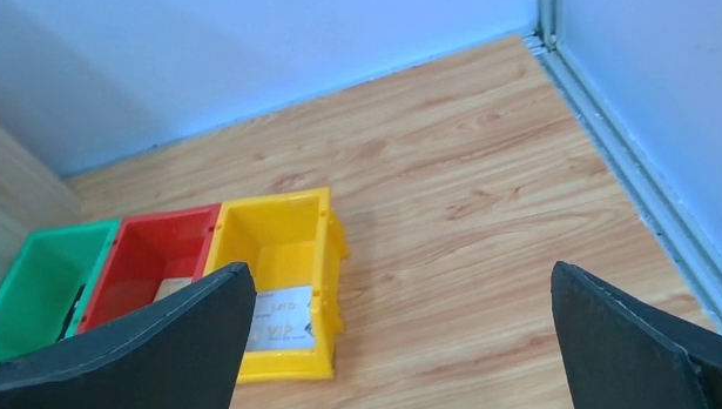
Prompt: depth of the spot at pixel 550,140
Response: Approximately 22.7in.

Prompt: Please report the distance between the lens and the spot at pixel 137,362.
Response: Approximately 3.5in.

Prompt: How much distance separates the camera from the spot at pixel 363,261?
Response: Approximately 21.4in.

